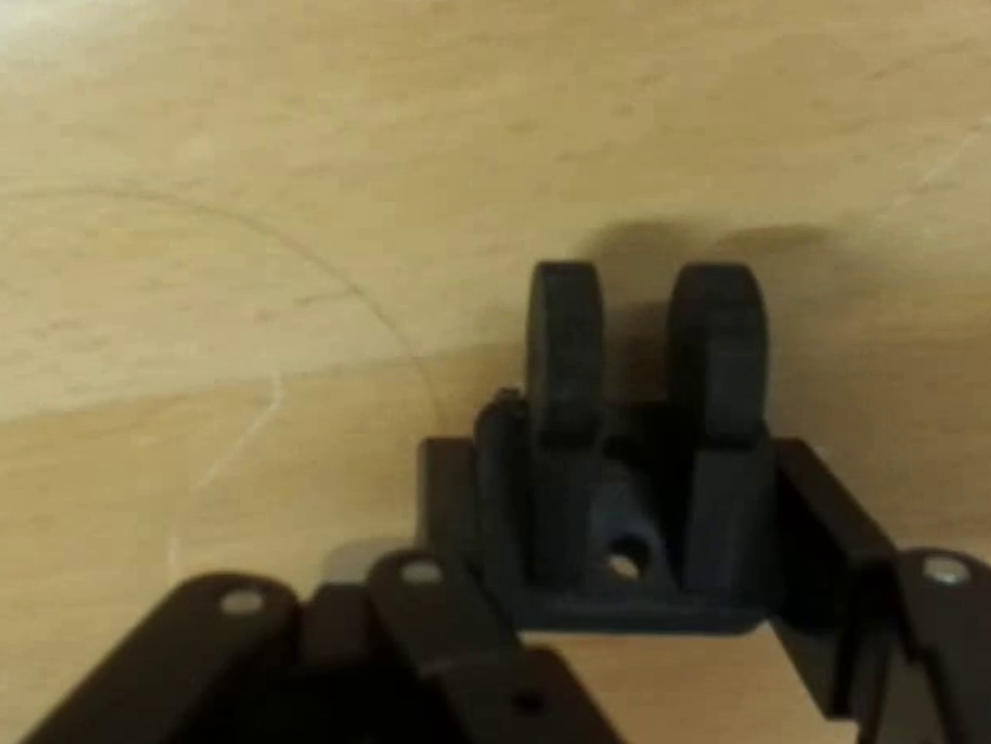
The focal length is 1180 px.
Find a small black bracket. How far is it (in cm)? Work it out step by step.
Position in the image: (599, 502)
Endpoints: (423, 447), (772, 447)
Size in pixels = 772 - 423 = 349 px
Physical size ≈ 4.5 cm
Depth = focal length × physical size / size in pixels = 1180 × 4.5 / 349 = 15.2 cm
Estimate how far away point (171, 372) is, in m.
0.180
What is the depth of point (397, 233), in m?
0.166
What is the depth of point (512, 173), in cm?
16.1
